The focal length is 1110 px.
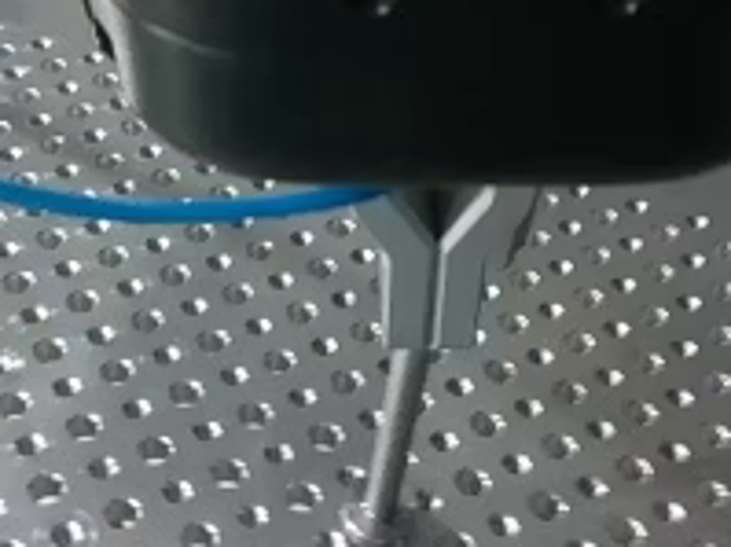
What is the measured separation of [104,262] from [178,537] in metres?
0.10

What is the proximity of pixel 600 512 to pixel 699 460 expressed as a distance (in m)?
0.04

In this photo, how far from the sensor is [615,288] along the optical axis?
354 mm

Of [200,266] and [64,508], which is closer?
[64,508]

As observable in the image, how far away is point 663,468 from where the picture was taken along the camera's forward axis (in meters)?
0.30

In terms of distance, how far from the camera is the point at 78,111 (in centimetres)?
38.3

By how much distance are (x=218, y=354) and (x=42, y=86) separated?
13.7cm

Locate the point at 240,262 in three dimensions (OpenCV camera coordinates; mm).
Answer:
(-38, -3, 337)

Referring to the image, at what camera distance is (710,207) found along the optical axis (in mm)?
382

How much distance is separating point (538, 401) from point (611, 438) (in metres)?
0.02

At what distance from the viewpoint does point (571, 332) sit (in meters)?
0.33

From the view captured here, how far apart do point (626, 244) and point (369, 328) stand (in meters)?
0.10

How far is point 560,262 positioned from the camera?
1.164ft

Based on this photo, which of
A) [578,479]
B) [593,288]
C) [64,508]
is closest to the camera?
[64,508]

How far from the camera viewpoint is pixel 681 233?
37.1cm

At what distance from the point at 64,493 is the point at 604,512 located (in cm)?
13.6

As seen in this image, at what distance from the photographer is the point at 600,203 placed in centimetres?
37.7

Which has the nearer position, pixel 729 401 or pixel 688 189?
pixel 729 401

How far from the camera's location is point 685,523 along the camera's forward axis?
290mm

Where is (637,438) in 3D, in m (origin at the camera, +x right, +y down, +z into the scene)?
(0.074, 0.045, 0.307)

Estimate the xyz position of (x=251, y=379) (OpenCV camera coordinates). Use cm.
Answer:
(-3.1, 2.9, 30.6)

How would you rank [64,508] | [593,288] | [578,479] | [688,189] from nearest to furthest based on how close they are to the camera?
[64,508]
[578,479]
[593,288]
[688,189]
